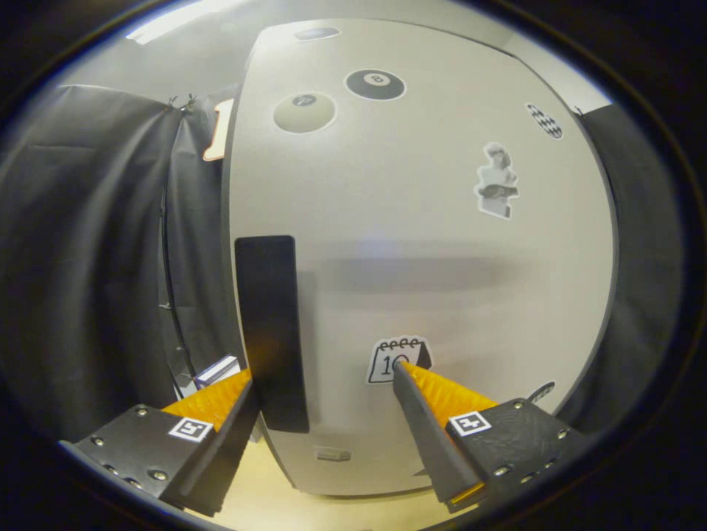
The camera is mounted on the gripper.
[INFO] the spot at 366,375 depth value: 132mm.
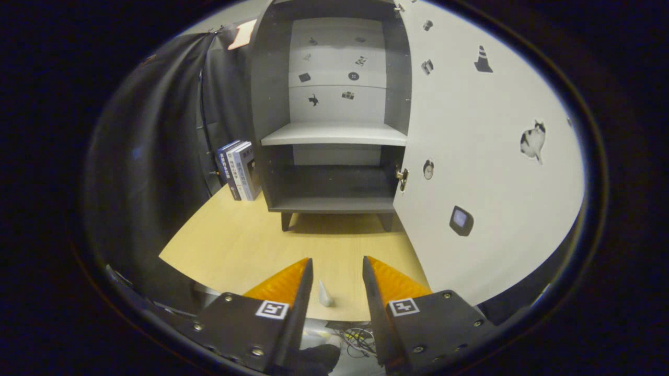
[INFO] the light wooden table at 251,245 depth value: 436mm.
